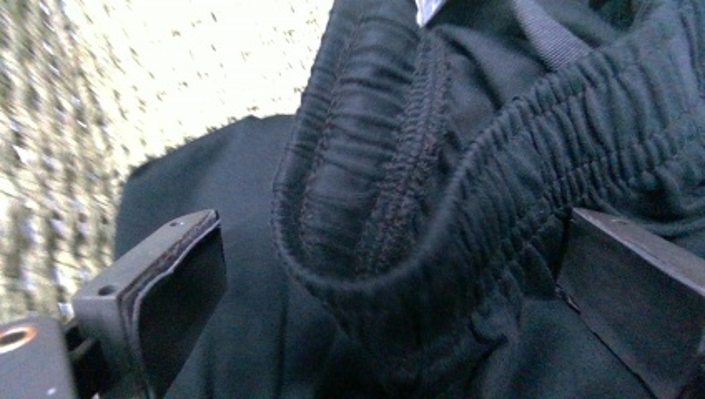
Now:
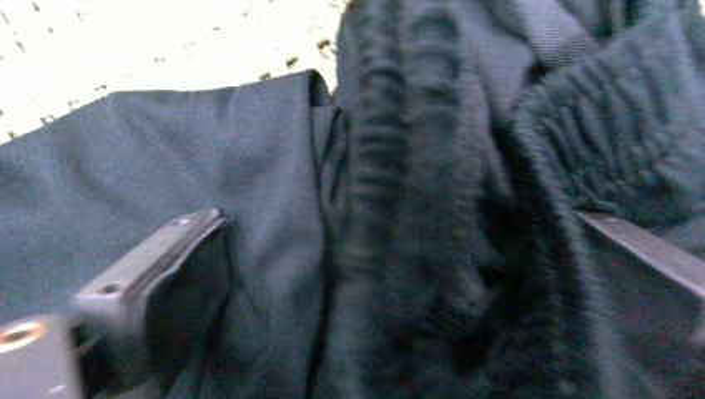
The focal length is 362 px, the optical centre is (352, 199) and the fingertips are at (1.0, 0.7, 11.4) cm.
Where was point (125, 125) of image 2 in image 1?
[243, 144]
